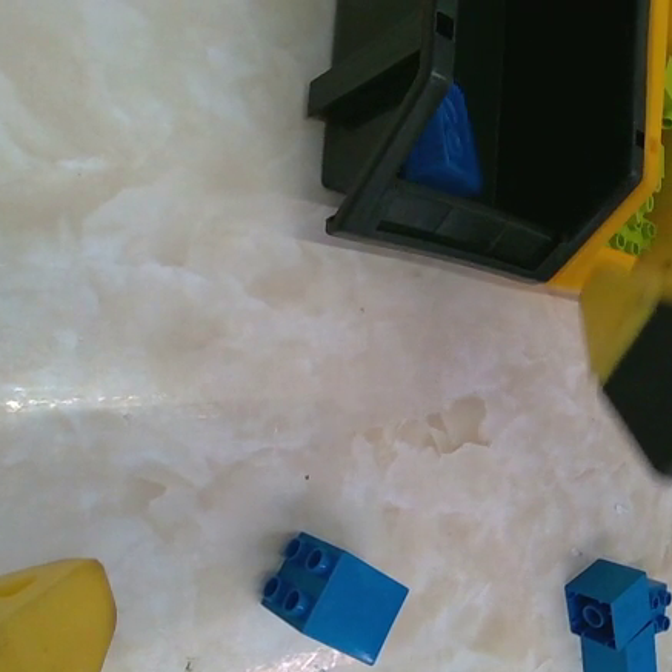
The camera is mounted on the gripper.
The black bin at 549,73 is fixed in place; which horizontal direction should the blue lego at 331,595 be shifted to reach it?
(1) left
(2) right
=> 2
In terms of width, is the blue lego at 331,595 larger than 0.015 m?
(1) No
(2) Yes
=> 2
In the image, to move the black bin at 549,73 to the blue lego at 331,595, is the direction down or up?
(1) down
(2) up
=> 1
